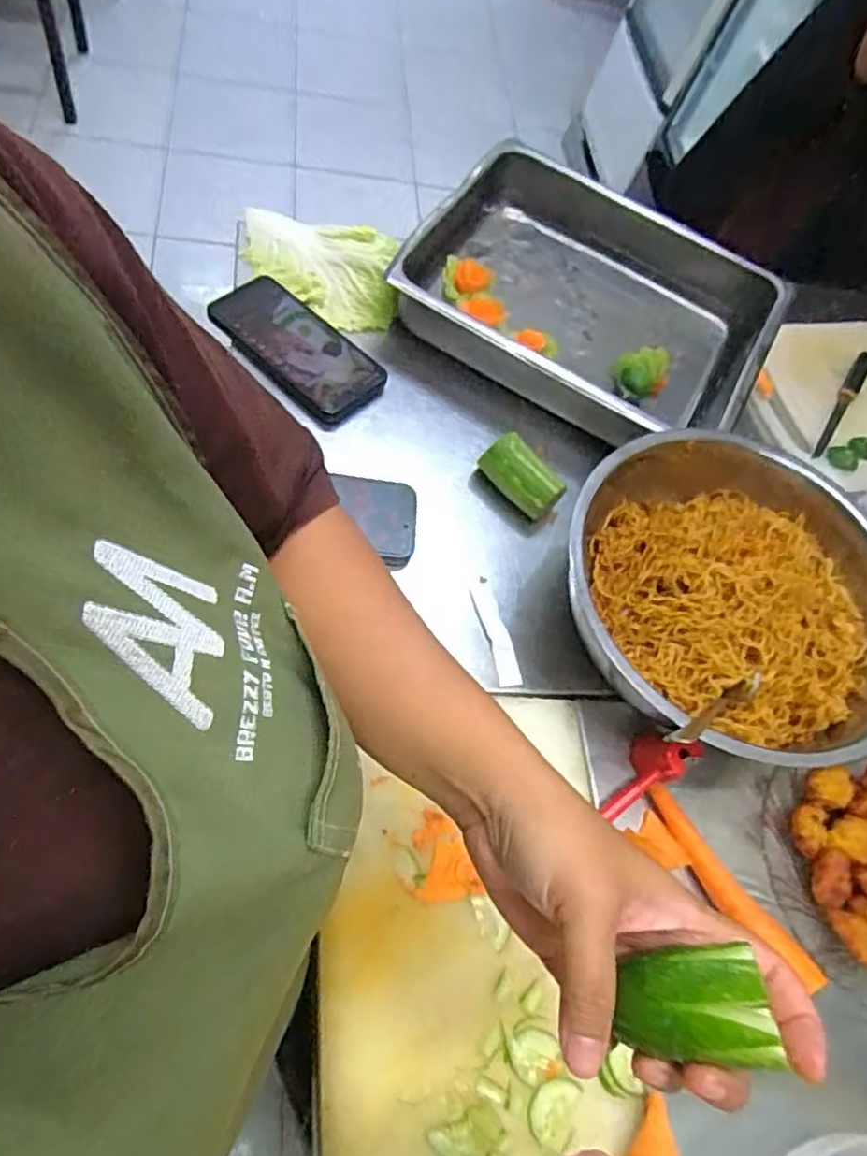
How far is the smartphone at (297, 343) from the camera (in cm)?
58.3
